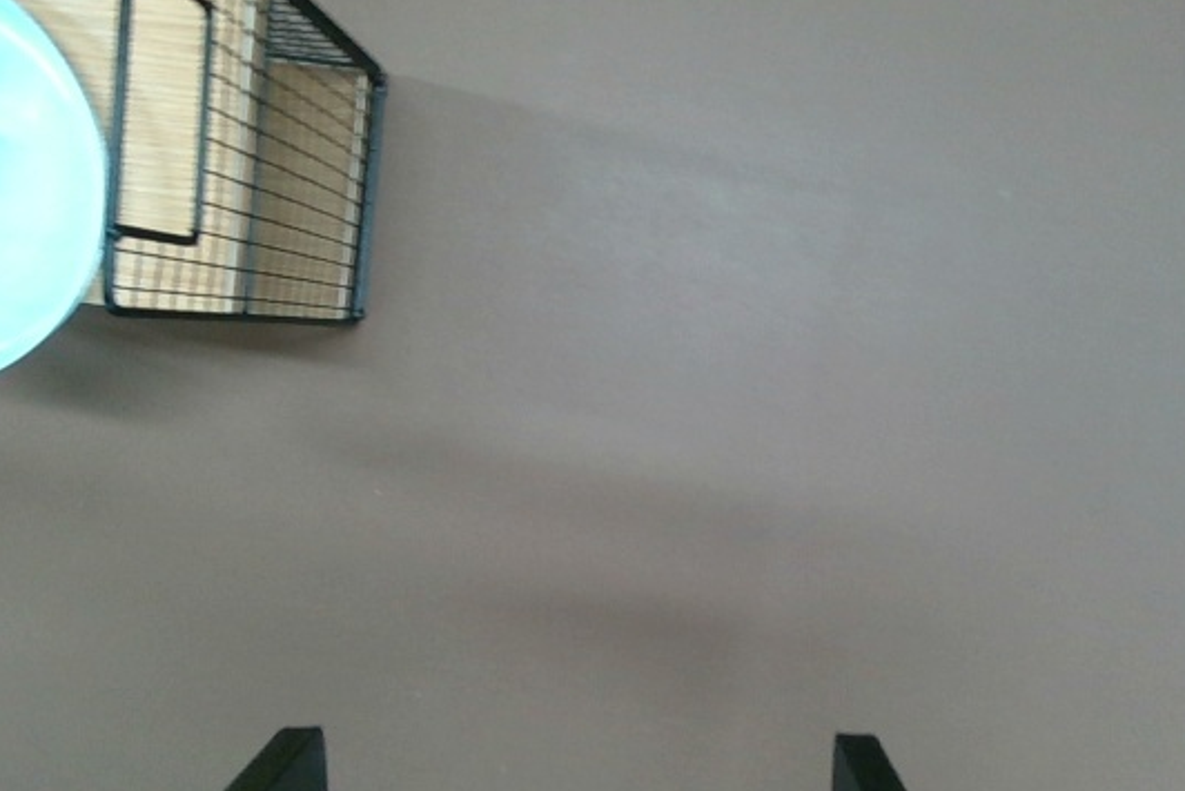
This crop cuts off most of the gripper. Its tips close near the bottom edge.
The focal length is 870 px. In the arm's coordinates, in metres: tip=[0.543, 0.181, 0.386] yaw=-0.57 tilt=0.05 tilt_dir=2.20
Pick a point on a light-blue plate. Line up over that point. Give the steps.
Light-blue plate: pixel (12, 148)
Where the gripper would land: (649, 475)
Gap right in the picture ≈ -0.276 m
Gap up in the picture ≈ 0.173 m
Picture right, in the arm's axes = (cos(yaw), sin(yaw)) = (cos(-0.57), sin(-0.57)) = (0.842, -0.540)
Picture up, in the arm's axes = (-sin(yaw), cos(yaw)) = (0.540, 0.842)
Move = gap right × picture right + gap up × picture up = -0.276 × (0.842, -0.540) + 0.173 × (0.540, 0.842) = (-0.139, 0.295) m
Goal = tip + move = (0.543, 0.181) + (-0.139, 0.295) = (0.404, 0.476) m
Length of the move = √((-0.139)² + 0.295²) = 0.326 m
Already lined up (within 0.02 m)? 0.326 ≥ 0.02, so no
